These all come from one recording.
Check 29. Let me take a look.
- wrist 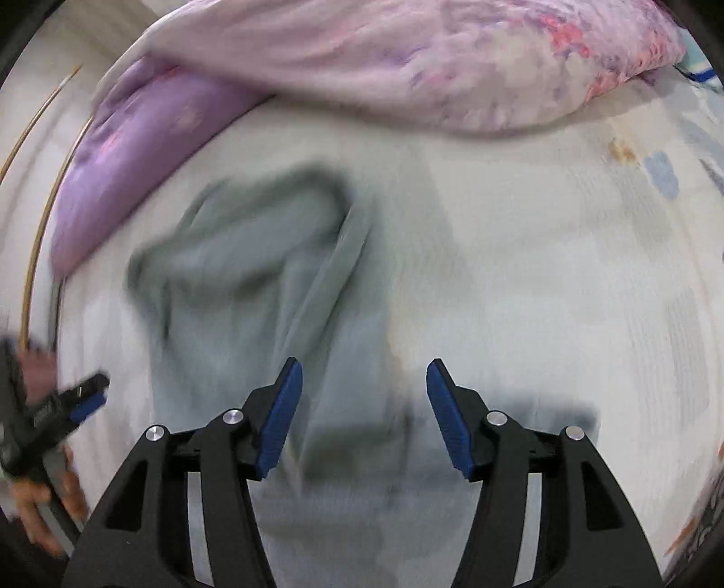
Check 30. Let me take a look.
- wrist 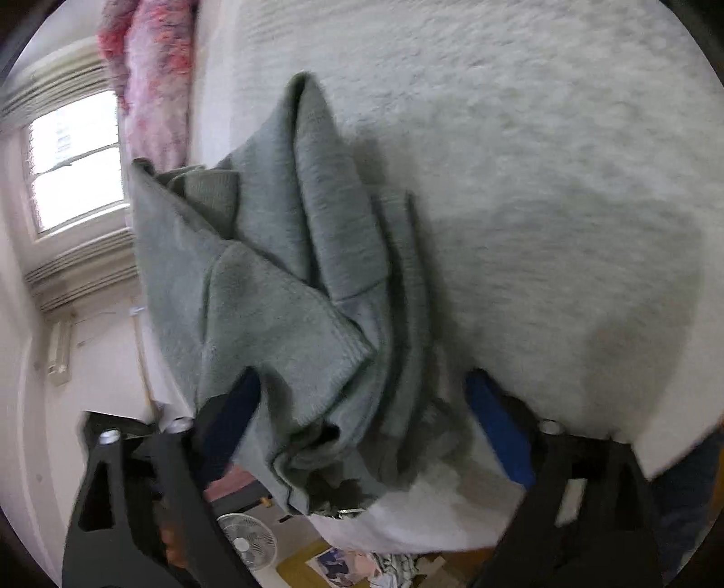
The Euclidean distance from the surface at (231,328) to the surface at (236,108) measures 8.5 inches.
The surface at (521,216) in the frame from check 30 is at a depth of 2.7 inches.
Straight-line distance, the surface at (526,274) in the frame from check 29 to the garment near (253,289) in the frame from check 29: 8.9 inches.
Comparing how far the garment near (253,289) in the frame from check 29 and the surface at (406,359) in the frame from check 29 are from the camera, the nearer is the surface at (406,359) in the frame from check 29.
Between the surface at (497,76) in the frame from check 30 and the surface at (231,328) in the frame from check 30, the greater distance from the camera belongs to the surface at (231,328) in the frame from check 30.
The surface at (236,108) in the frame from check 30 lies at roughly 7.8 inches from the camera.
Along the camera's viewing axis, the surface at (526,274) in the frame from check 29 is 7.3 inches out.
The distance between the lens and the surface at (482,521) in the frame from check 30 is 4.8 inches.
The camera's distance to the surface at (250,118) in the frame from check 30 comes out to 7.1 inches.
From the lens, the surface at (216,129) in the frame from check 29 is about 10.5 inches away.
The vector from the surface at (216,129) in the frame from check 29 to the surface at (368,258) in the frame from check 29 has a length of 10.2 inches.
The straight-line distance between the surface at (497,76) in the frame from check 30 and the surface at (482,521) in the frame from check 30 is 8.7 inches.
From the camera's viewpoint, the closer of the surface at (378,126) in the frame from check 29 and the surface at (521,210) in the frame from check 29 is the surface at (521,210) in the frame from check 29.
